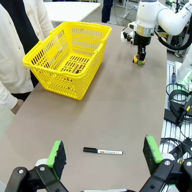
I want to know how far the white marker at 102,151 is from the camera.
about 47.4cm
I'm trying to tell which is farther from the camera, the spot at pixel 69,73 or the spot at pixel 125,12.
the spot at pixel 125,12
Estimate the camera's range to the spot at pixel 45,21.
about 69.8cm
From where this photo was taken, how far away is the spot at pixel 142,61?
about 72.2cm
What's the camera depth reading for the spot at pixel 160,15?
about 50.1cm
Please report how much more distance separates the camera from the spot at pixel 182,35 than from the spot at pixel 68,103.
about 152.0cm
